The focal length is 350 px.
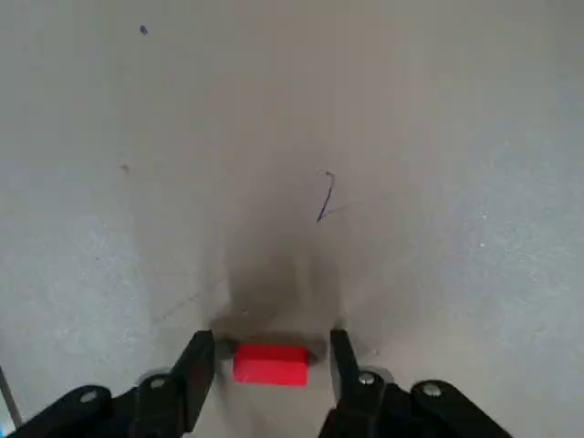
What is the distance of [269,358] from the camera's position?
15.0 cm

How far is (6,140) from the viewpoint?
0.148 meters

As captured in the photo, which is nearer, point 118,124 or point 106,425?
point 106,425

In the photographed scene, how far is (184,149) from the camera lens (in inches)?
5.64

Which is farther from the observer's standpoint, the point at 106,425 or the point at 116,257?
the point at 116,257

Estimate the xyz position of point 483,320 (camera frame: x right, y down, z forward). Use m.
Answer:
(0.080, 0.042, 0.147)

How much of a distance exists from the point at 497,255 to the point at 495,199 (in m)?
0.023

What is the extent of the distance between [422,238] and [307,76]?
78 millimetres

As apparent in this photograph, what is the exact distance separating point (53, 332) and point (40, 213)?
5.6cm

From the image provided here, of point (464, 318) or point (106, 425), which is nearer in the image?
point (106, 425)

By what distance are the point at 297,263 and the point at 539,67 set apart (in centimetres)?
11.7

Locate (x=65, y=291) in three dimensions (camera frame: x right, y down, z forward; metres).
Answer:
(-0.103, 0.032, 0.158)

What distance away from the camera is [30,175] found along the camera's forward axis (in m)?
0.150

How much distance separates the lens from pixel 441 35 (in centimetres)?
12.9

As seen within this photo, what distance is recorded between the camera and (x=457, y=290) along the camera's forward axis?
145mm

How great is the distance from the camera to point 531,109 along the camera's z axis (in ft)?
0.431

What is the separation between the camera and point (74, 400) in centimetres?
9.7
